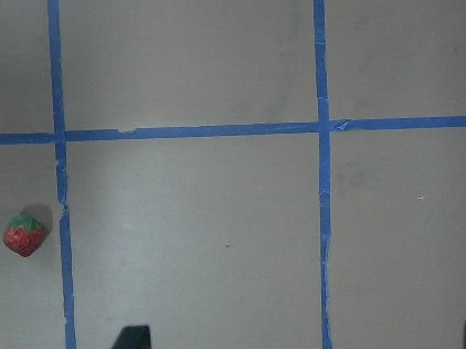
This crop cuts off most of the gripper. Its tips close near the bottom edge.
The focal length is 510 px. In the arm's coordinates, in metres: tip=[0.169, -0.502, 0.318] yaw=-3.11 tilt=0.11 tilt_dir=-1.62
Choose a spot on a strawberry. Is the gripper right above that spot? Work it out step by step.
Strawberry: pixel (24, 234)
Going straight down, the gripper lands at: (280, 213)
Offset right in the image ≈ -0.225 m
Offset up in the image ≈ -0.011 m
Image right, in the arm's axes = (cos(yaw), sin(yaw)) = (cos(-3.11), sin(-3.11)) = (-1.000, -0.032)
Image up, in the arm's axes = (-sin(yaw), cos(yaw)) = (0.032, -1.000)
Move = offset right × image right + offset up × image up = -0.225 × (-1.000, -0.032) + (-0.011) × (0.032, -1.000) = (0.225, 0.018) m
Goal = tip + move = (0.169, -0.502) + (0.225, 0.018) = (0.394, -0.484) m
Distance to move = √(0.225² + 0.018²) = 0.226 m
Lined up (within 0.02 m)? 0.226 ≥ 0.02, so no
